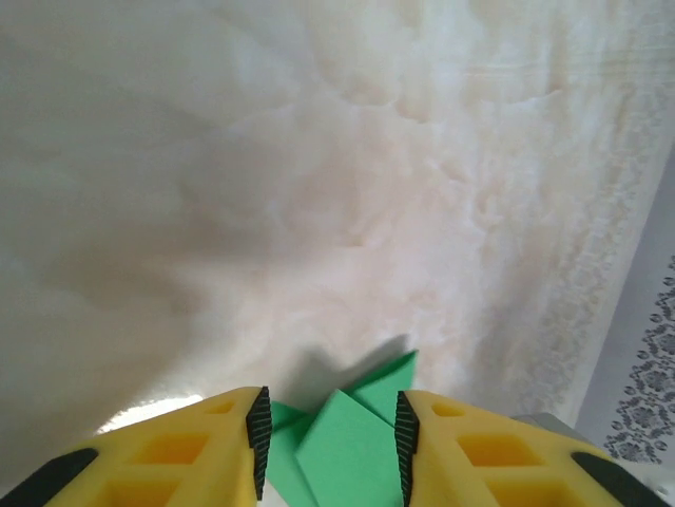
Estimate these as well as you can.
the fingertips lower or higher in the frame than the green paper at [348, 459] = higher
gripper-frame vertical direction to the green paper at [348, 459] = down
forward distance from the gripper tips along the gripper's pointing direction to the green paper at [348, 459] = 39 millimetres
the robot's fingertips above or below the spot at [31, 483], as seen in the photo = above
